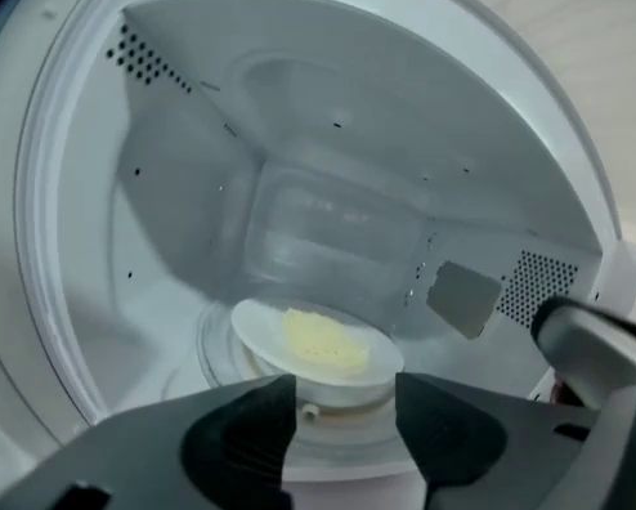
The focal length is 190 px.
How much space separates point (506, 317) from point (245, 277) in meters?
0.329

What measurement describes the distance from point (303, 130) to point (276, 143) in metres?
0.042

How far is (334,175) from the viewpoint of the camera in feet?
0.835

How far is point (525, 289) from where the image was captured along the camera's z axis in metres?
0.121

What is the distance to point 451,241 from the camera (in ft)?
0.796

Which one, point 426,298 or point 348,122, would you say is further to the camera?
point 426,298

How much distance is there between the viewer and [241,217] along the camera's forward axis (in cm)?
25.1

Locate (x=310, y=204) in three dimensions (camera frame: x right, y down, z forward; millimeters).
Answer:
(-11, -73, 279)

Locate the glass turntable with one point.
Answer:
(220, 341)

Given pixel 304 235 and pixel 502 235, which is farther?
pixel 304 235

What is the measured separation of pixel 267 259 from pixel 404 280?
23.6cm

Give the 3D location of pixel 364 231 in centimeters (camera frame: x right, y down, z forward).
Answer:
(7.3, -3.8, 29.8)

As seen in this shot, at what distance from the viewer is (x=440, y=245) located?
261 millimetres

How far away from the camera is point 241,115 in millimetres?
128

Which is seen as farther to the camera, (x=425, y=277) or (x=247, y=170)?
(x=425, y=277)

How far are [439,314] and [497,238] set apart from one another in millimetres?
122

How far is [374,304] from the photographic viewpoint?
33.2 centimetres

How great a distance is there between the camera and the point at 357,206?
0.937ft
